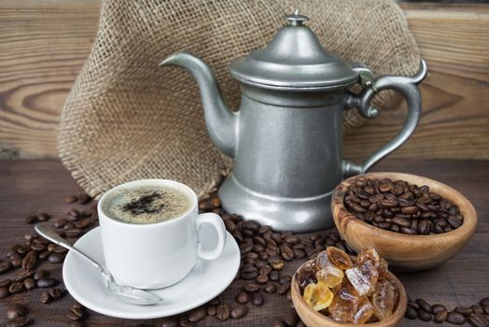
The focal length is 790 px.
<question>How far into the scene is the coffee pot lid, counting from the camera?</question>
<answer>~66.0 centimeters</answer>
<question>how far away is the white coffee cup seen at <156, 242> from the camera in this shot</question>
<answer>~58.5 centimeters</answer>
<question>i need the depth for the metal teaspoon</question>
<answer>~60.5 centimeters</answer>
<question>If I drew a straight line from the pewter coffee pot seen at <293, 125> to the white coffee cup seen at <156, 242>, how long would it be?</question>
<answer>~16.9 centimeters</answer>
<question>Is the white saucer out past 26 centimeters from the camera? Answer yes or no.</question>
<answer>yes</answer>
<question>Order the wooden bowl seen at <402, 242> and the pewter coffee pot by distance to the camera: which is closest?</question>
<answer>the wooden bowl</answer>
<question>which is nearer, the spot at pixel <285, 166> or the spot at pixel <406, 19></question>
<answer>the spot at pixel <285, 166></answer>
